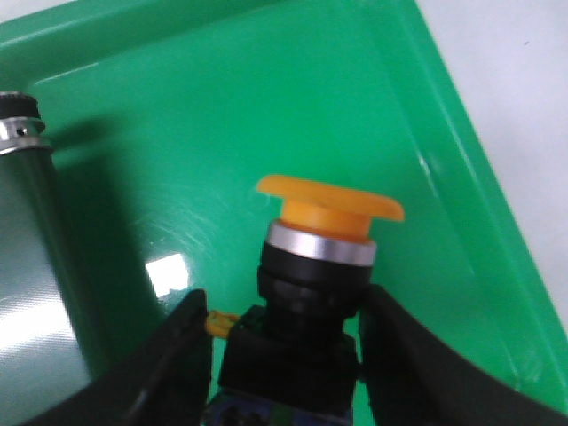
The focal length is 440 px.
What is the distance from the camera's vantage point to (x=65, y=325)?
185 mm

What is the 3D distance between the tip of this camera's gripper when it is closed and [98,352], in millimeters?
112

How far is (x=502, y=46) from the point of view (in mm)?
296

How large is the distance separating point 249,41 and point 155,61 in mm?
59

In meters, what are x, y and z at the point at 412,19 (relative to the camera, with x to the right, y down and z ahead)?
(0.077, -0.107, 0.258)

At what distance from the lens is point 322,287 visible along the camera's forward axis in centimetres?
10.0

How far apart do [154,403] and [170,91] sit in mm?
225

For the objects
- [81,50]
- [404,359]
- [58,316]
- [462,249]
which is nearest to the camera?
[404,359]

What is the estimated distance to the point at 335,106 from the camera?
0.908 ft

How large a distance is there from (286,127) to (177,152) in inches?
2.69

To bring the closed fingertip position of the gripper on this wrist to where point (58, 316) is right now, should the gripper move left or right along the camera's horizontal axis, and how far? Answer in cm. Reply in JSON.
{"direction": "left", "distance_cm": 9.6}

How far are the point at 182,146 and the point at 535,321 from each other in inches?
9.10

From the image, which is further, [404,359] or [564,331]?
[564,331]

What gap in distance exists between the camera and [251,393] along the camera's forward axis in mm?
98

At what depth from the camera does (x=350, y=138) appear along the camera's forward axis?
0.904 ft

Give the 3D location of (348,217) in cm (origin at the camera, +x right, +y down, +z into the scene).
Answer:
(1.6, 0.4, 10.7)

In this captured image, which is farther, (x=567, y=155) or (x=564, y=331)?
(x=567, y=155)

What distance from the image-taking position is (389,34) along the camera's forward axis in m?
0.269

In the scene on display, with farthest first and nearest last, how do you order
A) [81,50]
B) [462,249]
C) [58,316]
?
[462,249], [81,50], [58,316]

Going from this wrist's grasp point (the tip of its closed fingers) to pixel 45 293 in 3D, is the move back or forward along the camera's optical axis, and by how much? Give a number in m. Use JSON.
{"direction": "forward", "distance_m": 0.068}

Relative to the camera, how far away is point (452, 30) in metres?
0.292

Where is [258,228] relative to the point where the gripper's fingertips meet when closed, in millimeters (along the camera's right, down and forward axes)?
(-17, -16, 148)

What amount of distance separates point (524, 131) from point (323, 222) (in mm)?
246

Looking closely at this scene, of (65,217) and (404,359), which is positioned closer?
(404,359)

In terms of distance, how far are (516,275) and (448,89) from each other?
0.115 meters

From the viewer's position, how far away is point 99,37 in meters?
0.248

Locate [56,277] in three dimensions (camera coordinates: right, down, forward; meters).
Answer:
(-0.095, 0.032, 0.186)
